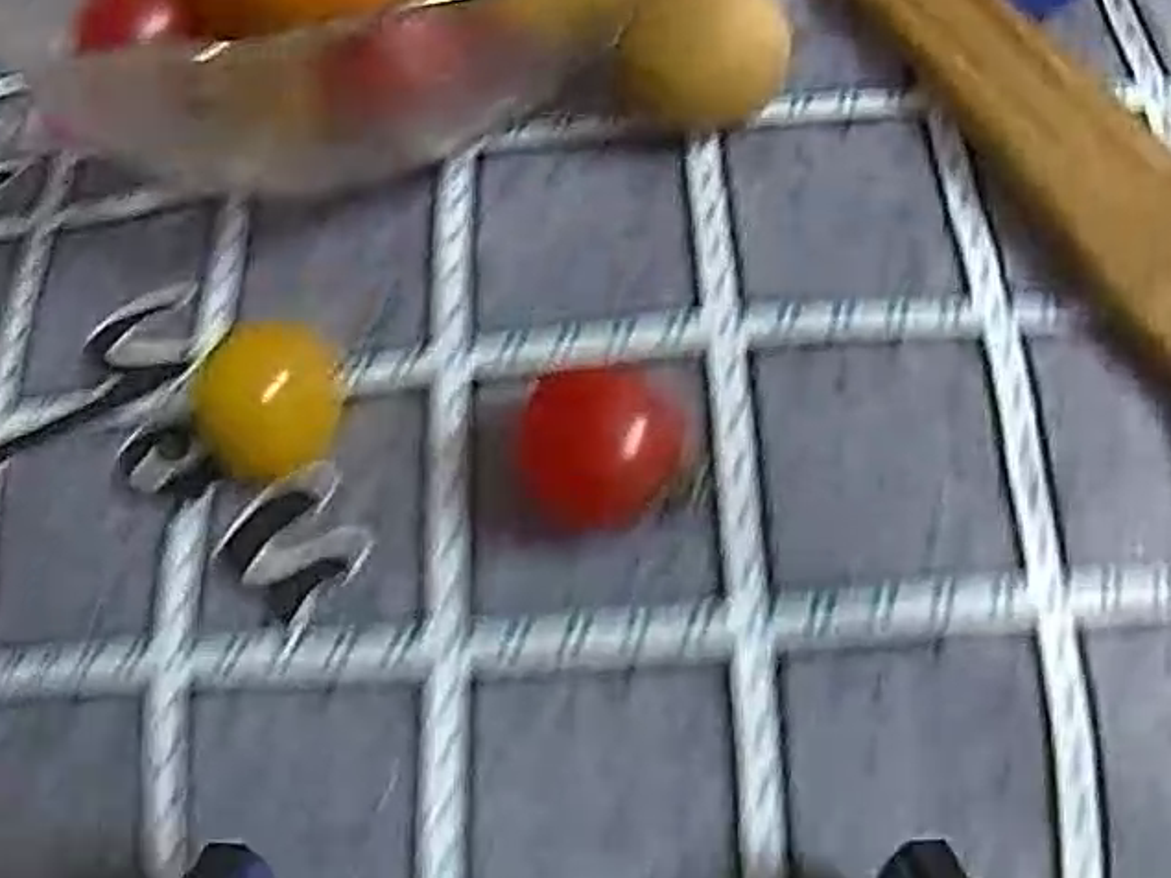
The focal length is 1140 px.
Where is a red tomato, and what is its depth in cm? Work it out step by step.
Position in the image: (594, 443)
Opposite edges: (507, 459), (694, 436)
Apparent size = √((694 − 507)² + (459 − 436)²) = 188 px
Real size ≈ 2.3 cm
Depth = focal length × real size ÷ apparent size = 1140 × 2.3 ÷ 188 = 13.9 cm
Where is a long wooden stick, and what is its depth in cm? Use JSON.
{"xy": [1153, 277], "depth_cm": 14.2}
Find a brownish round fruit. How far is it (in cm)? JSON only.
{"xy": [703, 48], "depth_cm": 15.3}
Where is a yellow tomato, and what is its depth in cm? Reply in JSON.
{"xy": [268, 395], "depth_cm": 14.6}
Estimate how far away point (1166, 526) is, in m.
0.138
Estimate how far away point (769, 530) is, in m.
0.146
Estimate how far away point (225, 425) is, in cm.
14.8
